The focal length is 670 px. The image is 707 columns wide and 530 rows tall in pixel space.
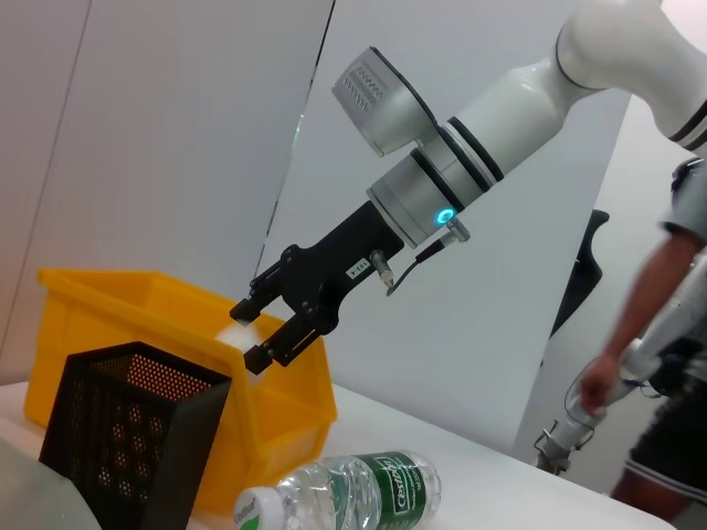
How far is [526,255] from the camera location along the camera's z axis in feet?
2.750

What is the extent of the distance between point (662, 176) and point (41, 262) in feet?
7.529

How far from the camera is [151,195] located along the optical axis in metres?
0.687

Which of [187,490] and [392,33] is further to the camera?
[392,33]

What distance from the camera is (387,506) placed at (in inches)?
18.79

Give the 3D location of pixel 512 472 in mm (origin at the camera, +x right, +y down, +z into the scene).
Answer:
(185, 228, 756)

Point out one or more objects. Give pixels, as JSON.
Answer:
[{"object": "person", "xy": [643, 296]}]

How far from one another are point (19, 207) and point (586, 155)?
62.2 cm

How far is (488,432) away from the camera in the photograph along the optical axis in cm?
85.0

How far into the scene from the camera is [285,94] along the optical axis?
2.853ft

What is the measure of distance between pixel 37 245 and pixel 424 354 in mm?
490

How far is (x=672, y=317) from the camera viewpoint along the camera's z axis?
1844mm

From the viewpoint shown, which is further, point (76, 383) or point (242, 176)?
point (242, 176)

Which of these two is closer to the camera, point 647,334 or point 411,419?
point 411,419

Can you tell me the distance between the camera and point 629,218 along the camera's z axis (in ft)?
7.973

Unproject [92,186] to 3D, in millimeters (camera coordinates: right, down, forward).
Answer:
(-228, -74, 609)

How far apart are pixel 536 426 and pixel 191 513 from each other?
2.281 metres

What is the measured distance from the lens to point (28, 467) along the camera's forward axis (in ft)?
1.170
